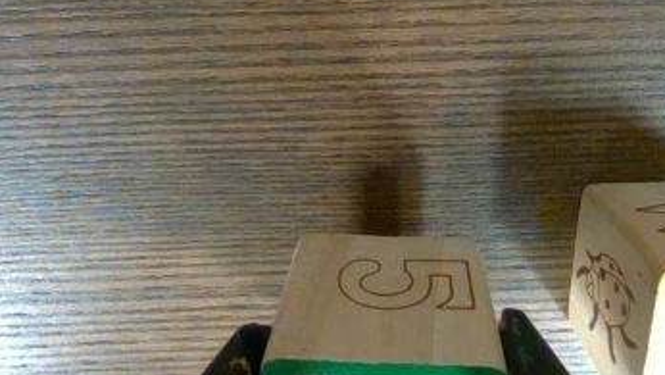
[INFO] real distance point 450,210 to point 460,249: 1.7 cm
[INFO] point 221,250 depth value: 12.1 cm
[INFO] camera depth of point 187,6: 10.4 cm
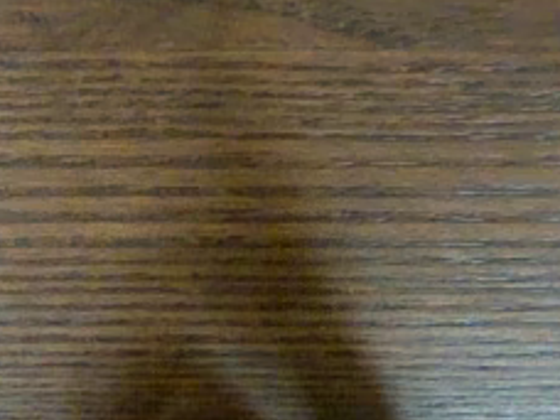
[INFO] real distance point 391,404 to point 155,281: 3.1 cm
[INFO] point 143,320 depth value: 8.6 cm
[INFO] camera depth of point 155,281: 8.6 cm
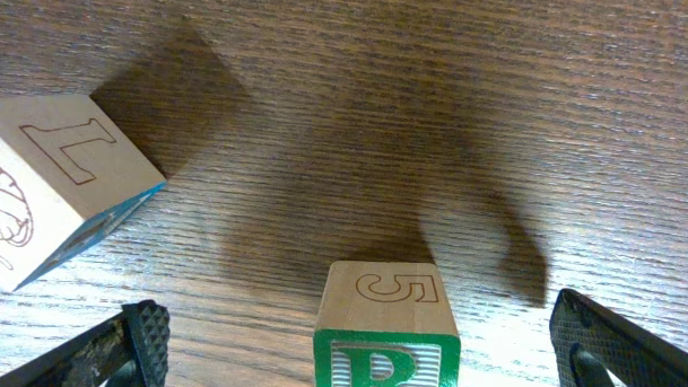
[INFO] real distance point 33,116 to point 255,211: 5.3 cm
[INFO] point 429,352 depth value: 7.4 cm
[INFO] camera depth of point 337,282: 9.4 cm
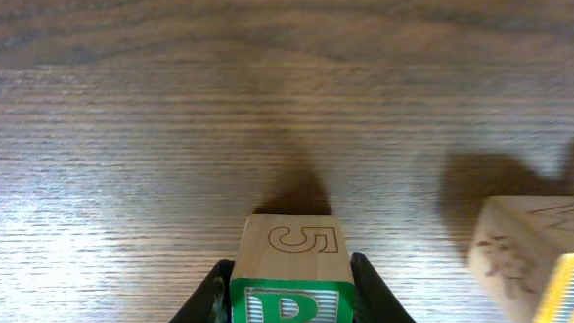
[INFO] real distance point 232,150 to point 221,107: 1.4 cm
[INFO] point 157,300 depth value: 11.9 cm
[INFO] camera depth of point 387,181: 10.3 cm
